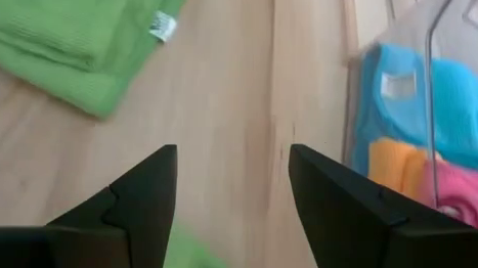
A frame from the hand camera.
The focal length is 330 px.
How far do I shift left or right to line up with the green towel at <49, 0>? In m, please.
left by 0.096
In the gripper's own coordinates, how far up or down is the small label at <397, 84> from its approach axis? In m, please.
down by 0.028
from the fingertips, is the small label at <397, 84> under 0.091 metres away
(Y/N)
N
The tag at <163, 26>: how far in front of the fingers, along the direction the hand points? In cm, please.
15.2
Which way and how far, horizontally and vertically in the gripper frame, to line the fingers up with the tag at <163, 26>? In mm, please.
left by 43, up by 21
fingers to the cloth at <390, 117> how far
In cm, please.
19.2
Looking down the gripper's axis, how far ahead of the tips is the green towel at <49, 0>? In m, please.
0.093
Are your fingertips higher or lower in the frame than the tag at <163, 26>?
lower
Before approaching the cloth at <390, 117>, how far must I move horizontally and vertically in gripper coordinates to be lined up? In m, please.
right by 0.129, down by 0.044
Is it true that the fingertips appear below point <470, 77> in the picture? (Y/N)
Y
